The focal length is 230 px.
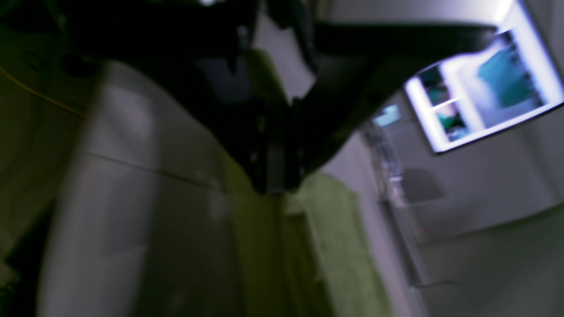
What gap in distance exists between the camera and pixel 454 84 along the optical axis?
2.361ft

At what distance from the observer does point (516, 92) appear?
66.3 centimetres

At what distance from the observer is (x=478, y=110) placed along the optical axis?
2.333ft

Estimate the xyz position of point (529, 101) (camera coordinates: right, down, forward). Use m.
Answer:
(0.703, -0.160, 0.650)

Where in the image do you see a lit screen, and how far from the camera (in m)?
[485,87], 0.695 m

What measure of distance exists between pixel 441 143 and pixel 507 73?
0.25m

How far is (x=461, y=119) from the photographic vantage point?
0.73m

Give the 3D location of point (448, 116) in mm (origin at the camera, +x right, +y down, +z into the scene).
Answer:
(526, -129, 740)

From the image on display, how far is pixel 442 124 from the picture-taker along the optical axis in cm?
75.0

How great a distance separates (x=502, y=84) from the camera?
67.6 cm

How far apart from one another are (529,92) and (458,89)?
176 millimetres

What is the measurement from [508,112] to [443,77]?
0.670ft

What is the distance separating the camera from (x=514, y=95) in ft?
2.19

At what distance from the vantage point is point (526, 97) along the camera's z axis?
0.65 metres
